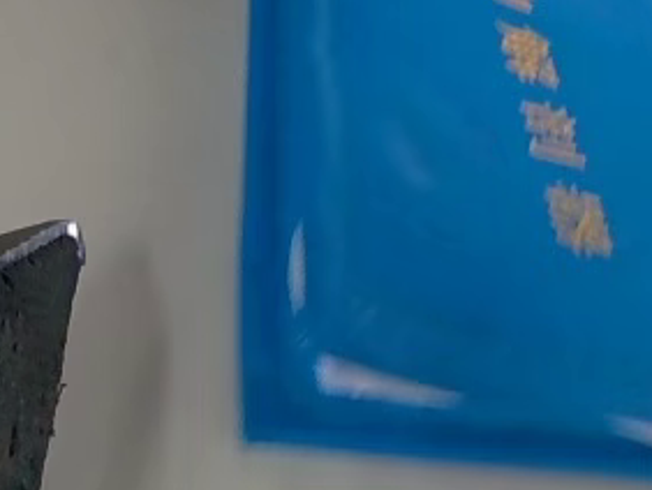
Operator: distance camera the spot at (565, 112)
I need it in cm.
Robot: 14.6
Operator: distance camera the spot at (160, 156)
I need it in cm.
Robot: 14.2
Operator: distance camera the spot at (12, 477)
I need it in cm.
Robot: 8.0
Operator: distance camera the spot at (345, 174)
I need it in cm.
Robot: 12.3
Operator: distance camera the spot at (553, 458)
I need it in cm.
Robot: 12.9
